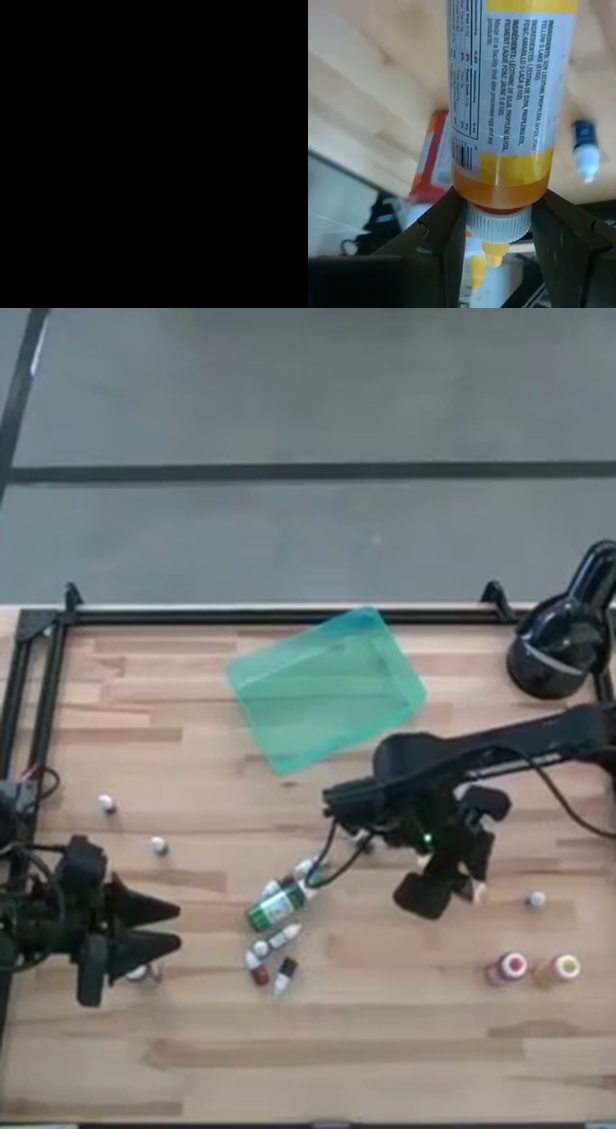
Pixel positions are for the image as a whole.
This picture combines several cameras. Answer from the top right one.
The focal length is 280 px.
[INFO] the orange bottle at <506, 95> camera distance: 7 centimeters
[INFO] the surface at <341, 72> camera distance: 21 centimeters
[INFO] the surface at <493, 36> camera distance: 6 centimeters
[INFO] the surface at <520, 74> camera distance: 7 centimeters
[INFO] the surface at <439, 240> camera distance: 6 centimeters
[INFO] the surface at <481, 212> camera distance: 9 centimeters
